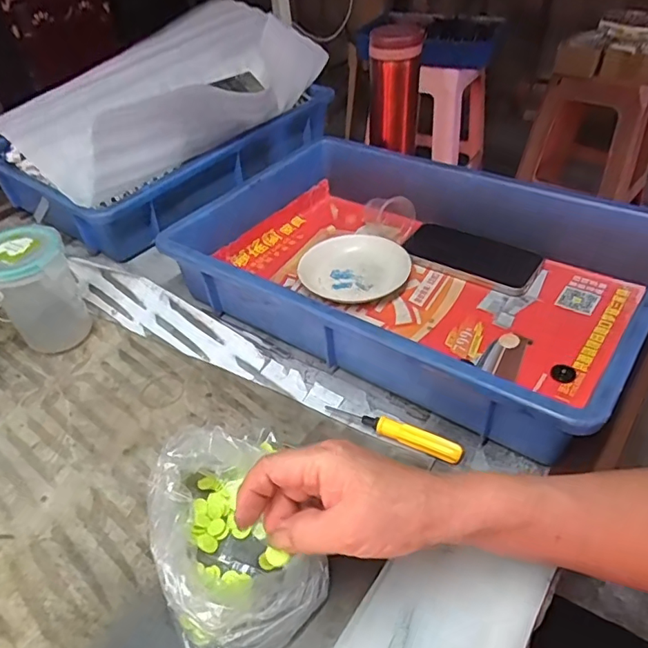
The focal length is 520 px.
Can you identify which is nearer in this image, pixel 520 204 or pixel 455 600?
pixel 455 600

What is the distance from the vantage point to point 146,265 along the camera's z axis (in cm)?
62.7

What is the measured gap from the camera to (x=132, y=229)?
0.623 m

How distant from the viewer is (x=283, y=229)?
66.2 cm

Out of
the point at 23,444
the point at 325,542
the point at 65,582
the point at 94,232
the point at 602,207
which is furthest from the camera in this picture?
the point at 94,232

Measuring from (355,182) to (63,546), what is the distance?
20.11 inches

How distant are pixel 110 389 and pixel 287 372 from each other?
165mm

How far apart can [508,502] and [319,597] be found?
13.7cm

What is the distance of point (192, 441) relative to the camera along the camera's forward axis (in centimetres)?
37.1

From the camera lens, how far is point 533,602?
31.6 cm

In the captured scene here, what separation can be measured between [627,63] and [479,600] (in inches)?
53.74

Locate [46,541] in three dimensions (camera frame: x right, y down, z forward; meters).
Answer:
(-0.203, 0.159, 0.369)

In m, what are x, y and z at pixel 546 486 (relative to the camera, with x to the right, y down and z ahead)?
(0.124, 0.091, 0.286)

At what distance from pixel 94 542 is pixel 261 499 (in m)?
0.167

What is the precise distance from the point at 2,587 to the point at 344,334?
30.6 cm

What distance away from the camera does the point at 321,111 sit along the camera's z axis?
0.771 m

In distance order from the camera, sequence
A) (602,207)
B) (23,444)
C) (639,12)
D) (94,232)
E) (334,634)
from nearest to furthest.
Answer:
(334,634), (23,444), (602,207), (94,232), (639,12)

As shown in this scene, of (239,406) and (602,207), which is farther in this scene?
(602,207)

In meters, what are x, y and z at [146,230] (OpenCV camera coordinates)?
(-0.210, -0.109, 0.632)

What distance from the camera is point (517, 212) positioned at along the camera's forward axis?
563 millimetres

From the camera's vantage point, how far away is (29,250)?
18.31 inches

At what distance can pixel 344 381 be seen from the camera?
47.2 cm
